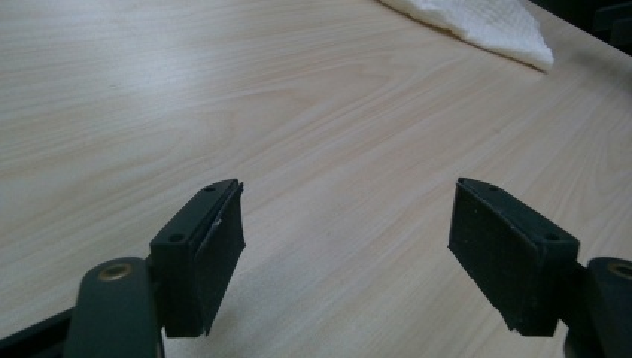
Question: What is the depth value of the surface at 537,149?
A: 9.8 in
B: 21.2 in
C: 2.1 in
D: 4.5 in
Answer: A

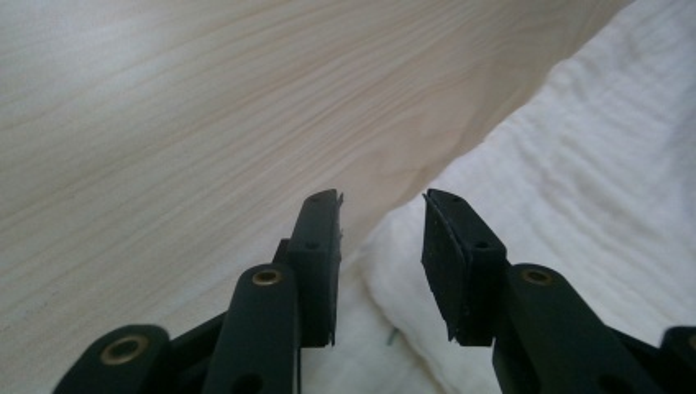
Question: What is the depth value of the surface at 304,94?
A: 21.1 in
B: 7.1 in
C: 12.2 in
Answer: B

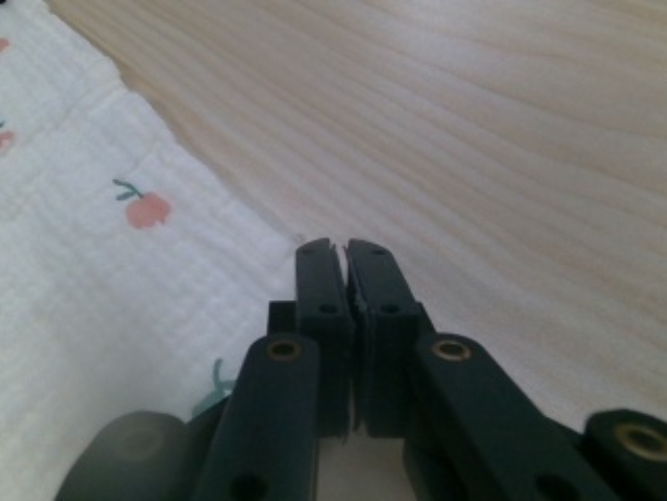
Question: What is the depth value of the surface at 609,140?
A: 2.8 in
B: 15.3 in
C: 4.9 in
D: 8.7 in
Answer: C

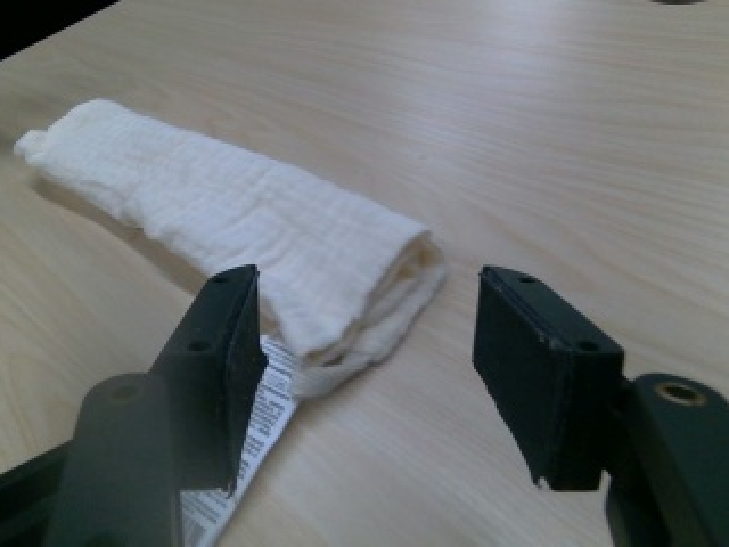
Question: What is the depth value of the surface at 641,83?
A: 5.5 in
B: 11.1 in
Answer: B

